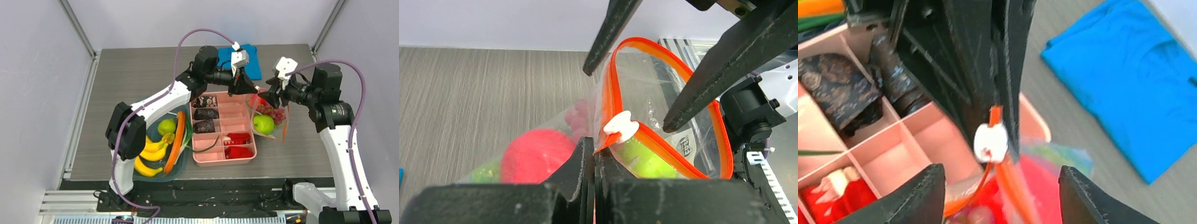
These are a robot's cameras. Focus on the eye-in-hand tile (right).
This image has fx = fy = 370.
What's the remaining forward stroke to the white slider at (992, 142)?
(a) 15mm (b) 29mm
Answer:
(a) 15mm
How far from the tips of my gripper is the blue cloth at (1140, 84)?
(a) 267mm (b) 160mm (c) 96mm (d) 444mm
Answer:
(d) 444mm
